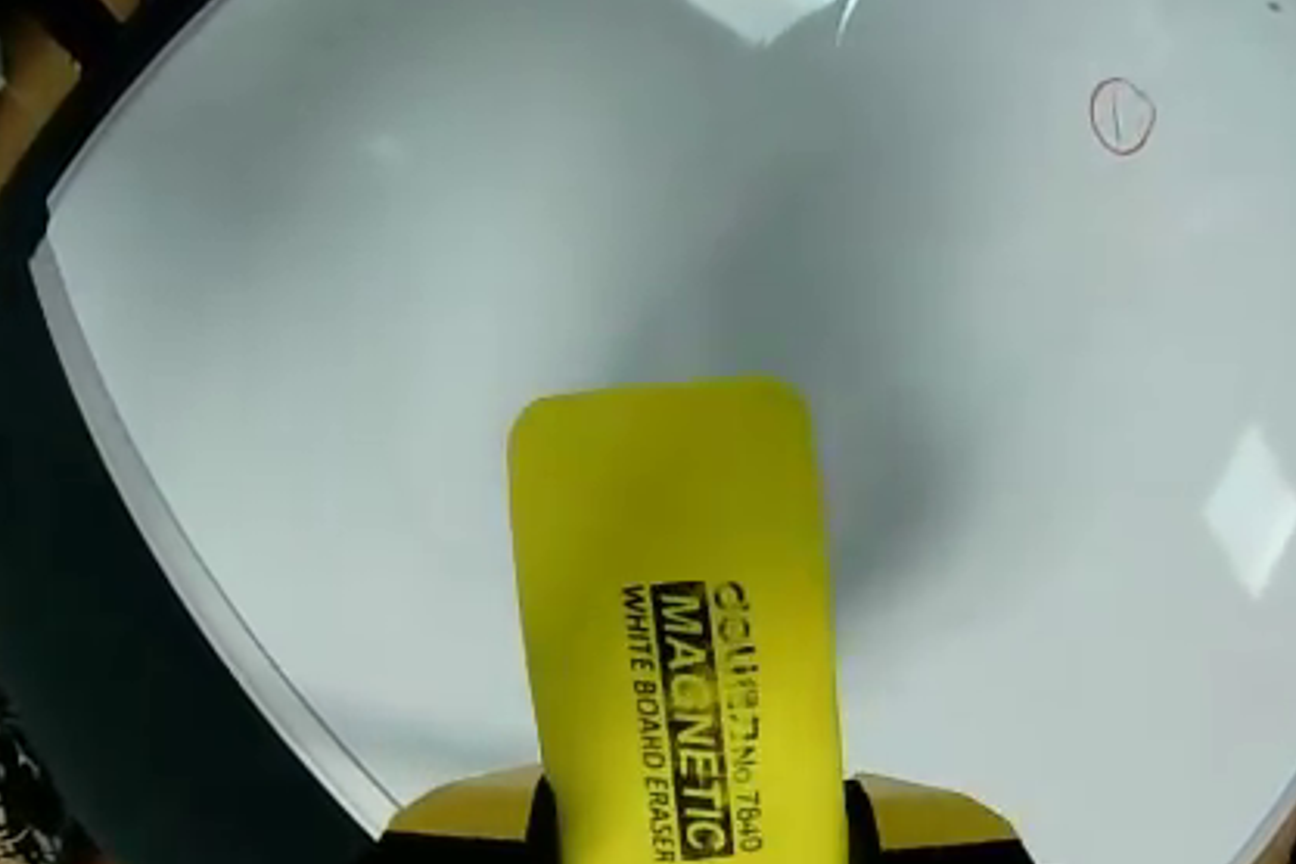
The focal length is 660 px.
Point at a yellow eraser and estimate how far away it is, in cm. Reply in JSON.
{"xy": [669, 498], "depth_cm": 9.7}
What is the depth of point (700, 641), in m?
0.094
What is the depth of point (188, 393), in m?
0.167
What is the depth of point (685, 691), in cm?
9.3
